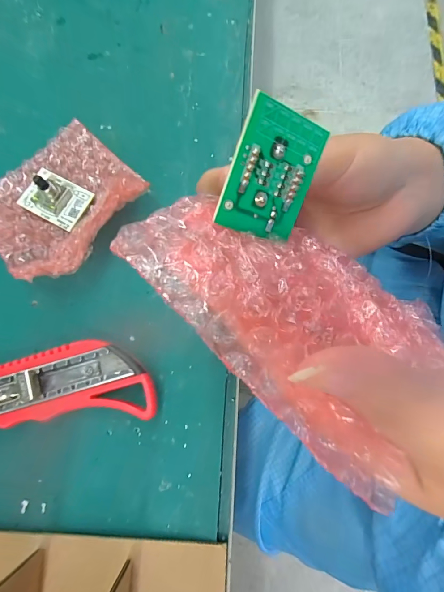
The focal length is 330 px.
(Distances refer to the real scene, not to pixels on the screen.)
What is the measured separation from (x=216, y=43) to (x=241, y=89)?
0.050 metres

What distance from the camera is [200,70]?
254mm

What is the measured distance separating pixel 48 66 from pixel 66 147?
0.083 meters

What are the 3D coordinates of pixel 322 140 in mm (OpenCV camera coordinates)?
(34, -53, 113)

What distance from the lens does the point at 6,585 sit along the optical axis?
5.41 inches

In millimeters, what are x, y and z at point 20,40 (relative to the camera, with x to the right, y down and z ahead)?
(-160, -203, 261)

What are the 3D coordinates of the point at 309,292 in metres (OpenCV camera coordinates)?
(0.029, -0.001, 0.107)

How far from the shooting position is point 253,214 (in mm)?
114

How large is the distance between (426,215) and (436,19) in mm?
1695

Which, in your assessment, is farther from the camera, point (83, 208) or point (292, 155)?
point (83, 208)

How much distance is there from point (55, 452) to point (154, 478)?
58 millimetres

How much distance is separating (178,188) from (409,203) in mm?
143

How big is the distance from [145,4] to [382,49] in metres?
1.385

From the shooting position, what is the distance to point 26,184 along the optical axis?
224 mm

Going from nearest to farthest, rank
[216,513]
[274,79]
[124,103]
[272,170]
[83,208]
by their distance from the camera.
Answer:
[272,170] < [216,513] < [83,208] < [124,103] < [274,79]

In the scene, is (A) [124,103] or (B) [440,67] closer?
(A) [124,103]

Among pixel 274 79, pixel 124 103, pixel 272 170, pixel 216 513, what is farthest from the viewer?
pixel 274 79

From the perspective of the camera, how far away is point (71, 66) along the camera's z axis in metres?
0.252

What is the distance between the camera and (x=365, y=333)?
111 mm

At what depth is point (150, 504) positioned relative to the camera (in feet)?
0.583

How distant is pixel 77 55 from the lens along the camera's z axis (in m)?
0.257

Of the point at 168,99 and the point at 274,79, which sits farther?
the point at 274,79

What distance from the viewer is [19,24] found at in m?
0.265
